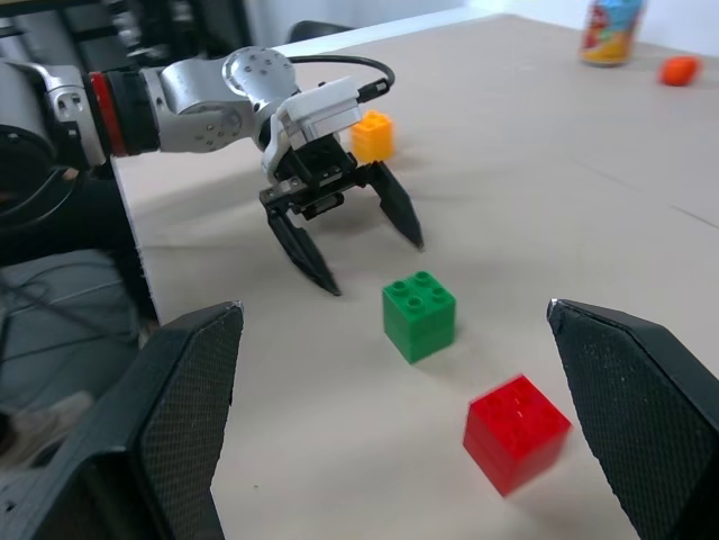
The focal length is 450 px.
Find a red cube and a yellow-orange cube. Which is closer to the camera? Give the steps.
Red cube: pixel (515, 433), depth: about 17.5 cm
Yellow-orange cube: pixel (373, 145), depth: about 41.4 cm
Comparison: 17.5 < 41.4
Closer to the camera: red cube
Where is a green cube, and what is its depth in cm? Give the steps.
Pixel: (418, 306)
Edges: (402, 280), (437, 350)
Apparent span = sqrt((437 - 402)^2 + (350 - 280)^2) = 78 px
Actual span: about 4.4 cm
Depth = focal length * actual span / apparent span = 450 * 4.4 / 78 = 25.4 cm
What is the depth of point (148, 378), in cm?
6.4
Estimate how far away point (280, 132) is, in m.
0.279
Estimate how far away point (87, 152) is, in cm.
28.6
